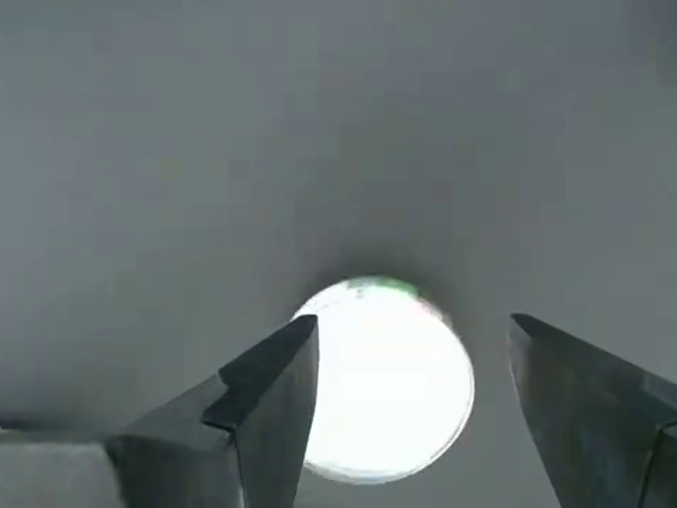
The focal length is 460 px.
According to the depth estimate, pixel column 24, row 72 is 19.4 centimetres from the camera.
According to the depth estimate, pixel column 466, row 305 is 21.3 centimetres from the camera.
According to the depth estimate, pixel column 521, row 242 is 20.3 centimetres from the camera.
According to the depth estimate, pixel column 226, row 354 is 22.6 centimetres from the camera.
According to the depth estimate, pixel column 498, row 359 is 22.0 centimetres from the camera.
